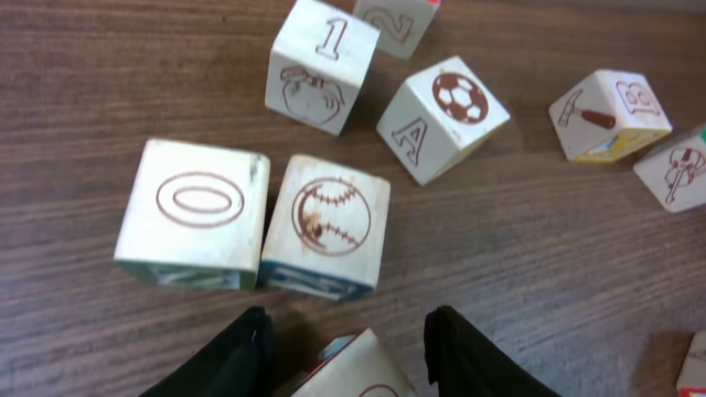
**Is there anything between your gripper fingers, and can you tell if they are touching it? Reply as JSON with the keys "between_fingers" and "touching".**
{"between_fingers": "a white block, partly in view", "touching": "can't tell"}

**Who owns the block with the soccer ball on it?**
I can't tell from the photo who owns that block.

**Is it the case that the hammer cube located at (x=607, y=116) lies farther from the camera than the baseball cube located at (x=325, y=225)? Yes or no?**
Yes.

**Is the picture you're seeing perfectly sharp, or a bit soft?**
It's a bit soft, though the larger printed pictures can still be made out.

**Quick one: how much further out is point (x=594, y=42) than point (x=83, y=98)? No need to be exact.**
11 centimetres.

